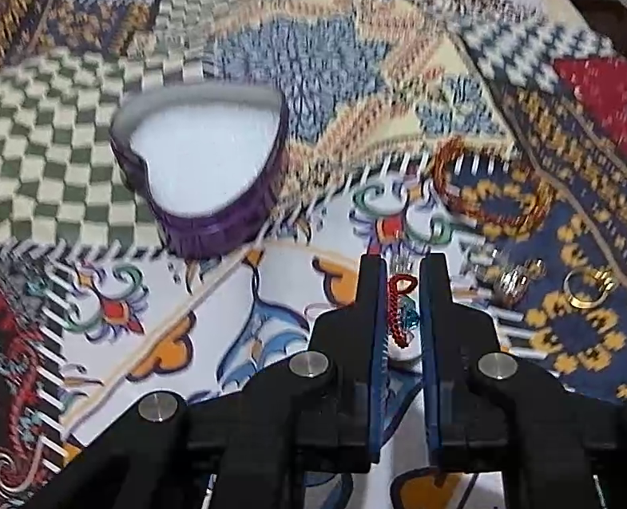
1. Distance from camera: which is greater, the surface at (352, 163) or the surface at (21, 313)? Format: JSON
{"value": "surface at (352, 163)"}
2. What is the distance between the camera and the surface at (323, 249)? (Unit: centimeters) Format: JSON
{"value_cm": 21.1}
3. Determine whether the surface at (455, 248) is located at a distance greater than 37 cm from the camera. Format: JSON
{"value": false}
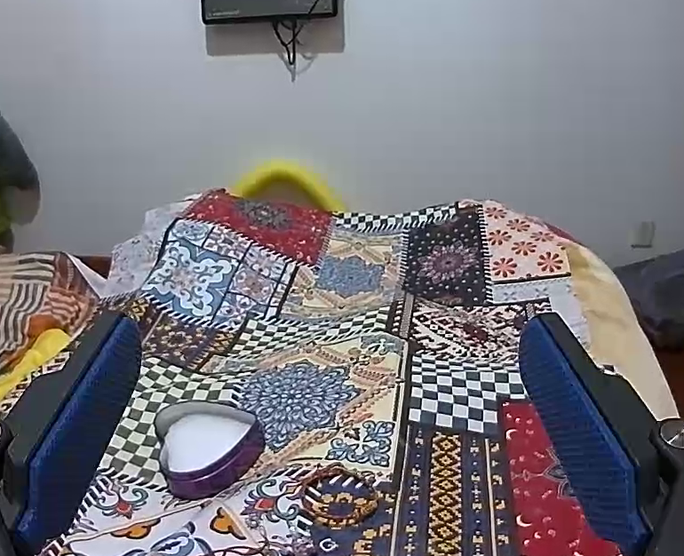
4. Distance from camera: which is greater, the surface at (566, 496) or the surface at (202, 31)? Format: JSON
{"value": "surface at (202, 31)"}
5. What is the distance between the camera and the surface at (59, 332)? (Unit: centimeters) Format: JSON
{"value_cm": 76.0}
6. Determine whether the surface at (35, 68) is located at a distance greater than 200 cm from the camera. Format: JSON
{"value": false}
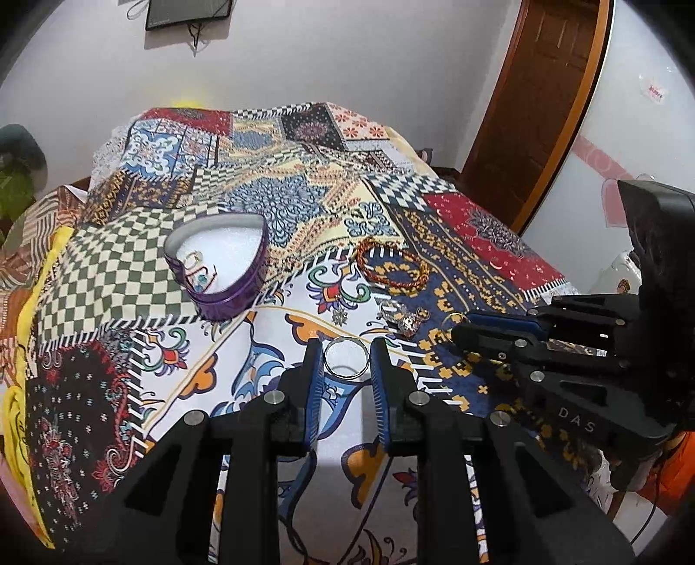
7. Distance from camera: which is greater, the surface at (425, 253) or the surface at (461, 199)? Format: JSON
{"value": "surface at (461, 199)"}
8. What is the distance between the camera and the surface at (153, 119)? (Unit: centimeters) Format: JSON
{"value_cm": 38.8}
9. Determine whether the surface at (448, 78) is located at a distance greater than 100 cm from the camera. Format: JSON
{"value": true}
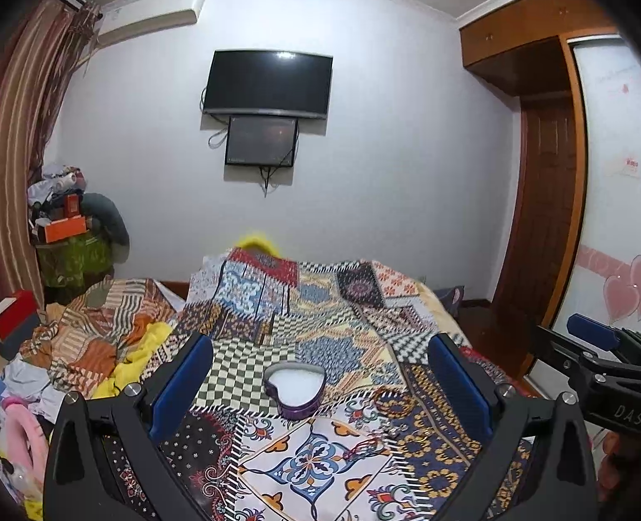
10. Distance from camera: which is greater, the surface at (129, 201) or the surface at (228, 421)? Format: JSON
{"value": "surface at (129, 201)"}
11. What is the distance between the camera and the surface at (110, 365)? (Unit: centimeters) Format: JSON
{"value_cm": 48.4}
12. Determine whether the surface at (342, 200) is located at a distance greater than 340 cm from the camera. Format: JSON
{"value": false}
